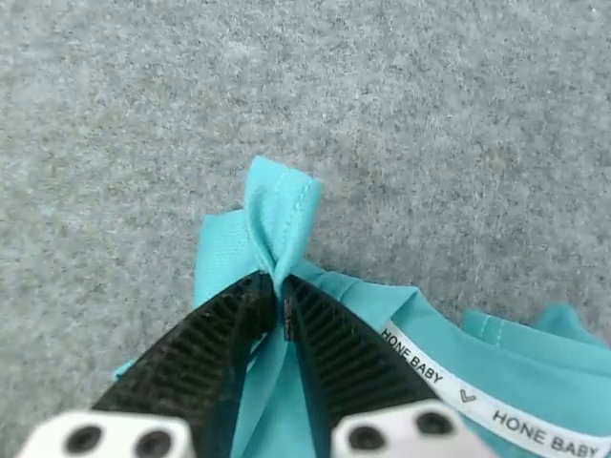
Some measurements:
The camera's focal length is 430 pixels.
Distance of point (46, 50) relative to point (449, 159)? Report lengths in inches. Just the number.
7.2
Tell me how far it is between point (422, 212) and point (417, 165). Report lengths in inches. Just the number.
0.8
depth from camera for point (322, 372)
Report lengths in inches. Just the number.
3.7
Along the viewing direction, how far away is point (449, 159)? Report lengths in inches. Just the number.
7.5
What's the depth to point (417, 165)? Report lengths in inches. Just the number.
7.5
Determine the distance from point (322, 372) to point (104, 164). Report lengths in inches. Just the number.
5.4
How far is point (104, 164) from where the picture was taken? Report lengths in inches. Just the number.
7.2
